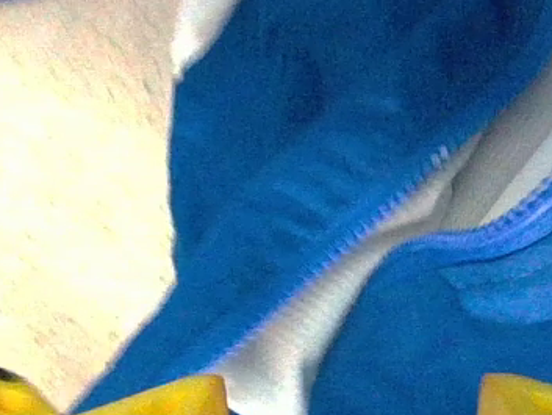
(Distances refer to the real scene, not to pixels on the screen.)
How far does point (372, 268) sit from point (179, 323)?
0.211 ft

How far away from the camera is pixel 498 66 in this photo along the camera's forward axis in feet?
0.605

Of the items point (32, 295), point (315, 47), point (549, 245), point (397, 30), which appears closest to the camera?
point (549, 245)

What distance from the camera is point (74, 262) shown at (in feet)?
1.104

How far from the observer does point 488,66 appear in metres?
0.184

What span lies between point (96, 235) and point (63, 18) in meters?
0.124

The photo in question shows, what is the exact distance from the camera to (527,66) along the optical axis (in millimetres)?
184

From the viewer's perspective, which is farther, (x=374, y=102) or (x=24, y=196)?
(x=24, y=196)

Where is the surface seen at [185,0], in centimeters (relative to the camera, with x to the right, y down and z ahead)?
(-3.7, -8.5, 25.2)

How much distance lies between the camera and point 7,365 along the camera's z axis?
1.235 ft

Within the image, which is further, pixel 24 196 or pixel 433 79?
pixel 24 196

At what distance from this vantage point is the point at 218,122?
0.818 feet

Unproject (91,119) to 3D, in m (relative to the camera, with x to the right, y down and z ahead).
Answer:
(-0.096, -0.046, 0.330)

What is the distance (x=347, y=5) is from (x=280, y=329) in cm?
11.2

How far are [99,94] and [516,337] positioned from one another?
9.64 inches

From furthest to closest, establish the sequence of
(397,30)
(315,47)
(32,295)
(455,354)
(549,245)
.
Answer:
1. (32,295)
2. (315,47)
3. (397,30)
4. (455,354)
5. (549,245)

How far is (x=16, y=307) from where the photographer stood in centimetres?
37.1

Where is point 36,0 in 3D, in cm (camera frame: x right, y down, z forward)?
(-13.8, -12.0, 36.4)

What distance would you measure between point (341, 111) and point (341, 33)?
0.035 m

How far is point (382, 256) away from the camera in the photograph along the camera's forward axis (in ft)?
0.661

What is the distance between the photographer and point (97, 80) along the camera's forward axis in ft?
1.072

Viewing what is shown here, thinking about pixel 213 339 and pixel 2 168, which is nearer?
pixel 213 339
